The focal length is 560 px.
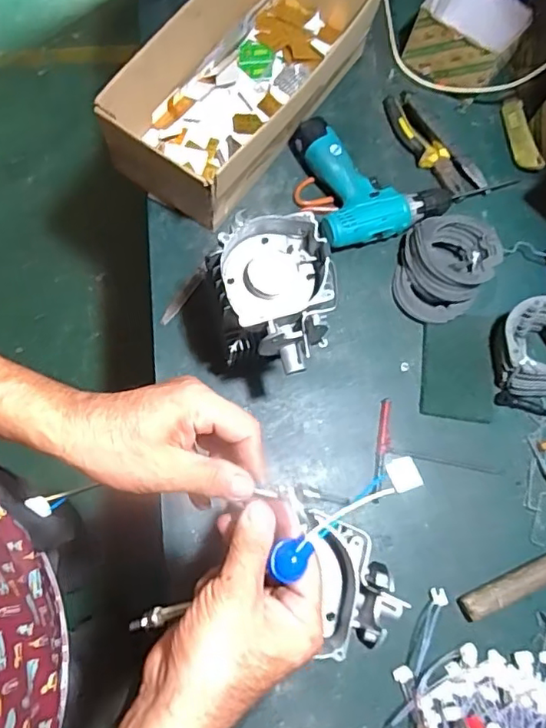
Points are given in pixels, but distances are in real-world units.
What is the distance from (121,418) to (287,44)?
2.538ft

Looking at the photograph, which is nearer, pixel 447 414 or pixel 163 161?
pixel 163 161

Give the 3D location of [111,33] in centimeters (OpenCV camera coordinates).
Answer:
(-52.9, -106.1, 167.1)

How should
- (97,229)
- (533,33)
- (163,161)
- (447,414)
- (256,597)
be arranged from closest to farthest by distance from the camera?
(256,597)
(163,161)
(447,414)
(533,33)
(97,229)

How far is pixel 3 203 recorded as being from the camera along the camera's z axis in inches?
61.71

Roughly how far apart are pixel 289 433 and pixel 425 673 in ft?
0.997

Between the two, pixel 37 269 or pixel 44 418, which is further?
pixel 37 269

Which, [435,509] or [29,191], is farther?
[29,191]

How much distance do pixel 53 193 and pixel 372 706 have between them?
1482mm

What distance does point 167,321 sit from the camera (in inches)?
29.78

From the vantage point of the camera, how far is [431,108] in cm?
86.1

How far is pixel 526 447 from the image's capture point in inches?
29.96

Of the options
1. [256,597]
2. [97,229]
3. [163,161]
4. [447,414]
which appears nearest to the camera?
[256,597]

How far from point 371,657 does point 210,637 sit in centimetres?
43.2

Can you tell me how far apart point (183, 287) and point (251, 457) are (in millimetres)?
446

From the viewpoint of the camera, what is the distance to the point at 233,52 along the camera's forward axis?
2.826ft

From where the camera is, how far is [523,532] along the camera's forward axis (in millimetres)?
730

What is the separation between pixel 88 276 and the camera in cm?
152.1

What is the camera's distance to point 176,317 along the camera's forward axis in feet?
2.482

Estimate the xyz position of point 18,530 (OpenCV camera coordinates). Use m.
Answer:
(-0.197, 0.123, 0.404)

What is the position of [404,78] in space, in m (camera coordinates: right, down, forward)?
(0.201, -0.471, 0.921)

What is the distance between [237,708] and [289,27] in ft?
3.058

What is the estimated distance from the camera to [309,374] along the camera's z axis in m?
0.763
